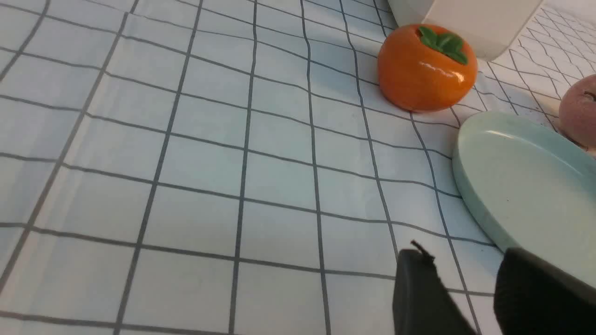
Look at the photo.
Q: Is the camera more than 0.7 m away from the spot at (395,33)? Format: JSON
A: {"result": false}
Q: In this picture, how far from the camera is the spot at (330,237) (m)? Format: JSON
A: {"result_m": 0.245}
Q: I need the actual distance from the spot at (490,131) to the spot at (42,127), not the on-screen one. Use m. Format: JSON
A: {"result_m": 0.347}
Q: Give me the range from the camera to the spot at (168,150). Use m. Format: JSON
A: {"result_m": 0.244}
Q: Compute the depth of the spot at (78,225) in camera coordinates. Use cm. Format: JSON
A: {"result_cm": 19.6}
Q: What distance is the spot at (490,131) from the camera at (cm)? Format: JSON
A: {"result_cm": 38.2}
